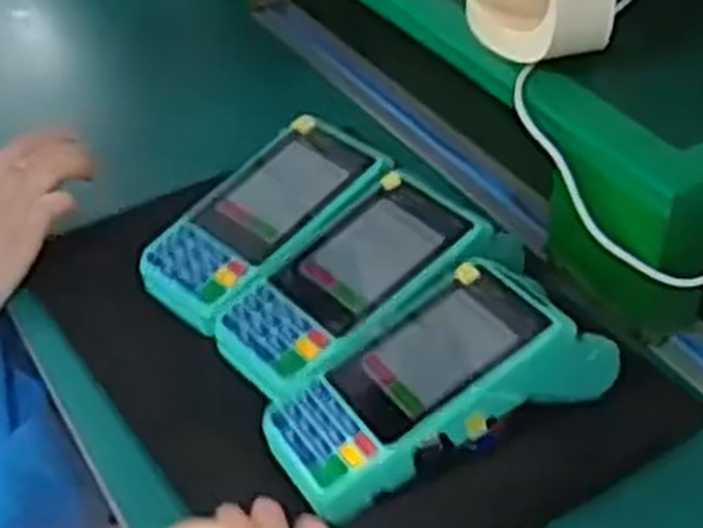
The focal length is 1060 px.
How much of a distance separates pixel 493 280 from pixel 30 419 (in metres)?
0.319

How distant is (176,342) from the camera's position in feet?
1.954

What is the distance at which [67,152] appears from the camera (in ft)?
2.210

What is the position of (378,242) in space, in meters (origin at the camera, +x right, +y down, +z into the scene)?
(0.015, -0.012, 0.583)

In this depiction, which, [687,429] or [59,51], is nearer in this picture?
[687,429]

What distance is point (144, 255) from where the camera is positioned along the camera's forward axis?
2.049ft

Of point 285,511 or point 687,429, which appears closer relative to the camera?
point 285,511

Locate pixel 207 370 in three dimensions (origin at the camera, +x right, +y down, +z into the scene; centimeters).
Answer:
(-7.8, 5.8, 57.2)

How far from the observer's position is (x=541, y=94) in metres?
0.610

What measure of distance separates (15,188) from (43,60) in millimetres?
633

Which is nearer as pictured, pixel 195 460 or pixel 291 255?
pixel 195 460

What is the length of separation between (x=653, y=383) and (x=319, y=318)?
0.181 m

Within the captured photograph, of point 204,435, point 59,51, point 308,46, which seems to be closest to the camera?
point 204,435

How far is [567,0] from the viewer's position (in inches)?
22.89

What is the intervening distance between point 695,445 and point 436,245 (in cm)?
17.3

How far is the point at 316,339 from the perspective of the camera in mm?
555

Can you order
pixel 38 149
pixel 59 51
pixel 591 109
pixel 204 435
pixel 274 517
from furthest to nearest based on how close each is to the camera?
pixel 59 51 → pixel 38 149 → pixel 591 109 → pixel 204 435 → pixel 274 517

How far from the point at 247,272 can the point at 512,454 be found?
0.179 metres

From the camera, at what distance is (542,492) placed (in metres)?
0.522

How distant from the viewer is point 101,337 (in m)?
0.628

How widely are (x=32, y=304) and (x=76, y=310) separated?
3.3 centimetres

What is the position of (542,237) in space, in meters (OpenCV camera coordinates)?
(0.120, -0.016, 0.666)

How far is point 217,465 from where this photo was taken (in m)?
0.528
